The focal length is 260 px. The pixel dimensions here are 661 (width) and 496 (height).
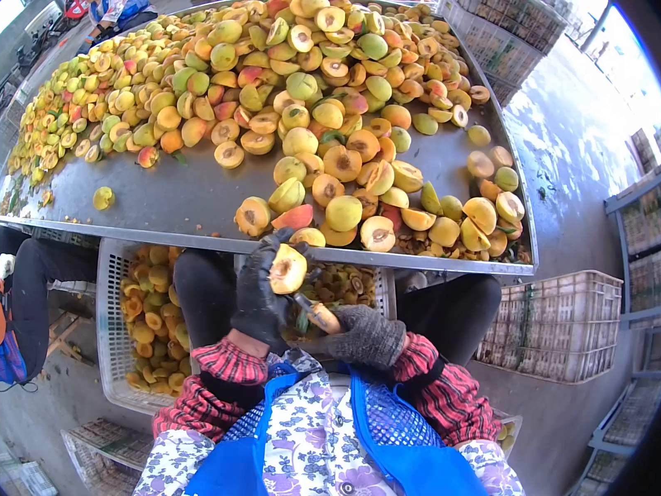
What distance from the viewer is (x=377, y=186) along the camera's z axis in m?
0.41

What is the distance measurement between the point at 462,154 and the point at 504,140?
155mm

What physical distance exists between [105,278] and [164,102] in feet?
1.77

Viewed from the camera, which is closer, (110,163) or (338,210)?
(338,210)

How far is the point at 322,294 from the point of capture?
2.121ft

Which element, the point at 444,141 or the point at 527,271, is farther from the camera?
the point at 444,141

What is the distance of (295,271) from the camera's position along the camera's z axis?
33.5 cm

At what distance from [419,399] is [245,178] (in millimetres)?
496

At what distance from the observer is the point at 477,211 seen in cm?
40.6

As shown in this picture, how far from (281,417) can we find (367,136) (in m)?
0.47

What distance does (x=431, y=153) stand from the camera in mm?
519

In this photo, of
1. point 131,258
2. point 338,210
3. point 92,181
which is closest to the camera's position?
point 338,210

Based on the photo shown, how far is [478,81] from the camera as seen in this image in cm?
58.9

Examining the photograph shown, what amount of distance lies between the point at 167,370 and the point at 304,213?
597 mm

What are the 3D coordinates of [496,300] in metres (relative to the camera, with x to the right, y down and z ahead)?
(0.317, 0.099, 0.399)

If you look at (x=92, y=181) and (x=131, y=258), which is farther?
(x=131, y=258)

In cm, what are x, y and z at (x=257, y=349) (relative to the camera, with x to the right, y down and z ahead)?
(-8.8, 12.7, 29.1)

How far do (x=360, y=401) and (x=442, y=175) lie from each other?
0.47 metres

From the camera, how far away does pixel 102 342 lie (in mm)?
473

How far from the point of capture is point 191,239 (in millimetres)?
390

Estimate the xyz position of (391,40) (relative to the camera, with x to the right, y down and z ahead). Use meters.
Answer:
(0.162, -0.489, 0.444)

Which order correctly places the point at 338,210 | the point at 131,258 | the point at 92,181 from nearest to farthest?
1. the point at 338,210
2. the point at 92,181
3. the point at 131,258

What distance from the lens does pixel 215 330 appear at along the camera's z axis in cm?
37.3
